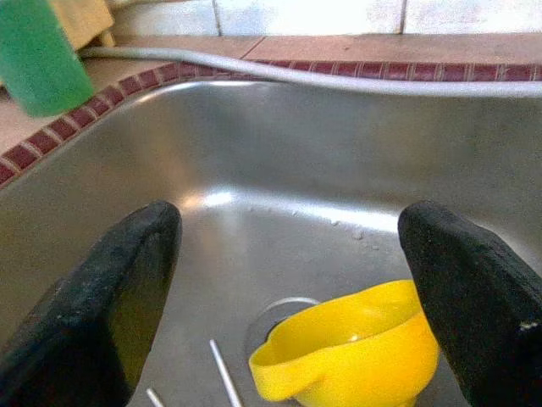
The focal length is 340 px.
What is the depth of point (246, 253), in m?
0.338
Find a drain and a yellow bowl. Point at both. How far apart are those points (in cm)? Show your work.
Drain: pixel (277, 311), depth ≈ 29.1 cm
Yellow bowl: pixel (362, 349), depth ≈ 16.2 cm
Difference in the image plane ≈ 4.4 cm
Depth difference = 29.1 − 16.2 = 12.9 cm
Straight-line distance = √(difference in the image plane² + depth difference²) = √(4.4² + 12.9²) = 13.6 cm
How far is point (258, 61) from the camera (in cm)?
29.3
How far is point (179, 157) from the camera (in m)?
0.342
